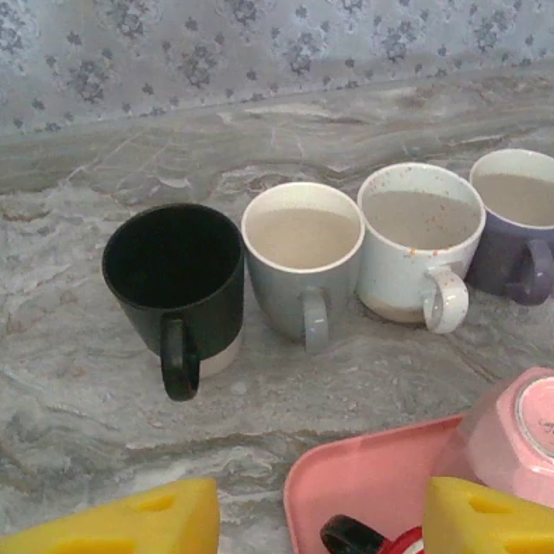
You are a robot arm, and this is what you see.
- Current distance from fingertips to the black mug at (173,261) in cm? A rough figure will do.
- Looks like 31 centimeters.
- Need to know: does aligning with the purple mug at (535,198) require a leftward move of the jaws? Write 1 for yes and 0 for no.
- 0
- Let me know the depth of the purple mug at (535,198). Give it in cm. A rough figure will do.
- I'd say 44 centimeters.
